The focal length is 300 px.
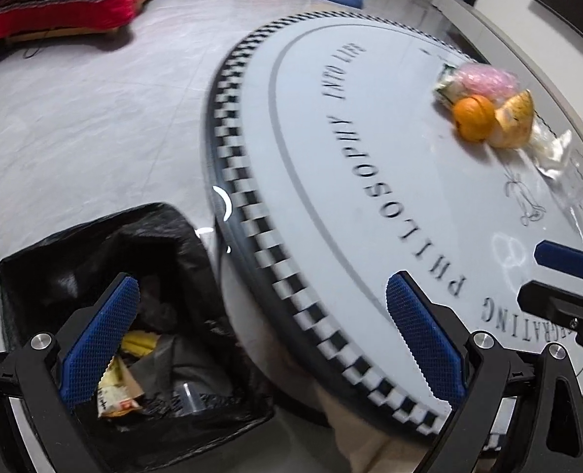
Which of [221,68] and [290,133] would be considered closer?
[290,133]

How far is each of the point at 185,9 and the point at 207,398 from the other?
169.4 cm

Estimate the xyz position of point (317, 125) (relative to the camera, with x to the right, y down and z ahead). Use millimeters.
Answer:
(27, -107, 281)

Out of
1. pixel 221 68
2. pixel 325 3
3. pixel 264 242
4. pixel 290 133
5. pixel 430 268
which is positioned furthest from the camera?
pixel 325 3

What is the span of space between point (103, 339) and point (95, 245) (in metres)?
0.390

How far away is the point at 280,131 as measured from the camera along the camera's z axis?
0.265m

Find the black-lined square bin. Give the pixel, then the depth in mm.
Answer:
[189,295], 375 mm

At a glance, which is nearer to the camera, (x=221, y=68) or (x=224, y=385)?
(x=221, y=68)

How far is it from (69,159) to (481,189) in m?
0.910

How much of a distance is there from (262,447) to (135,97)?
101.7cm

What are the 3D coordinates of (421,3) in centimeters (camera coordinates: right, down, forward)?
(160.2, -261.2, 252.3)

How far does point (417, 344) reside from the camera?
90 millimetres

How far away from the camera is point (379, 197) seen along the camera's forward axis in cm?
25.6

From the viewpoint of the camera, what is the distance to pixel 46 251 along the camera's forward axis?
1.139 feet

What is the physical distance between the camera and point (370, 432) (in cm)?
17.4

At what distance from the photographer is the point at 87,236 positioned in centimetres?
37.7

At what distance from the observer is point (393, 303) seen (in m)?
0.111

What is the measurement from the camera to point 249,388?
35.5cm
